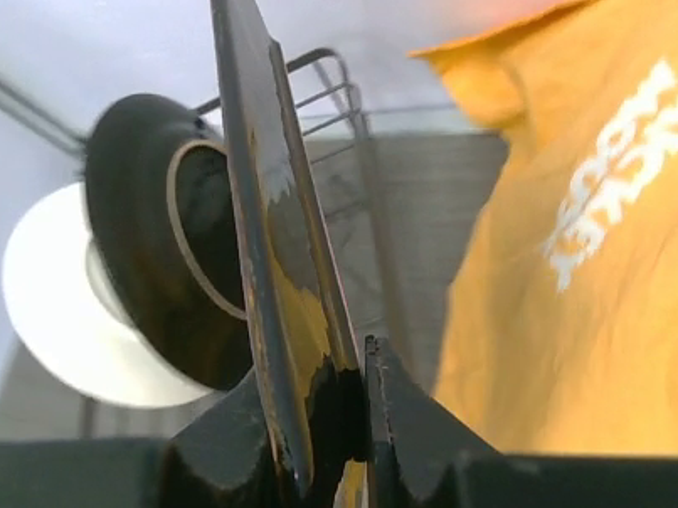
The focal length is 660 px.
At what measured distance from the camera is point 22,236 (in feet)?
1.572

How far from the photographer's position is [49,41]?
0.668 m

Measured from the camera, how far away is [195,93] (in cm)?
68.7

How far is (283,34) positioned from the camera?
0.560 m

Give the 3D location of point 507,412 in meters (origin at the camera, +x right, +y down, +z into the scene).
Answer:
(0.089, 0.084, 0.344)

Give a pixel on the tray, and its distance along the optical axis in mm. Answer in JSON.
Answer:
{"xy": [249, 160], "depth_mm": 111}

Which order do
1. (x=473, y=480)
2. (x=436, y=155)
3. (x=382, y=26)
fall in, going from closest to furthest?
(x=473, y=480) < (x=382, y=26) < (x=436, y=155)

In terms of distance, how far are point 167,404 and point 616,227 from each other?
332mm

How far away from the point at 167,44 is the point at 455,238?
0.326 m

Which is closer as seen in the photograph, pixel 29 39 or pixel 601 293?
pixel 601 293

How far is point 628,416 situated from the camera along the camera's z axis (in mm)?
289

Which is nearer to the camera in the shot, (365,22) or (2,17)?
(365,22)

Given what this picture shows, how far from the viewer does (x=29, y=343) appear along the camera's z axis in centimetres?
45.0

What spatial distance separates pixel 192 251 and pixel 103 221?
0.060 meters

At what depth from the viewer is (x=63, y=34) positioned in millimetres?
649

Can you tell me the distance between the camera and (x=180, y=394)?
48.9cm

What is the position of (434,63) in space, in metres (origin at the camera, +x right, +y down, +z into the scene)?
(0.075, -0.148, 0.515)

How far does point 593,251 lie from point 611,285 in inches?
1.00
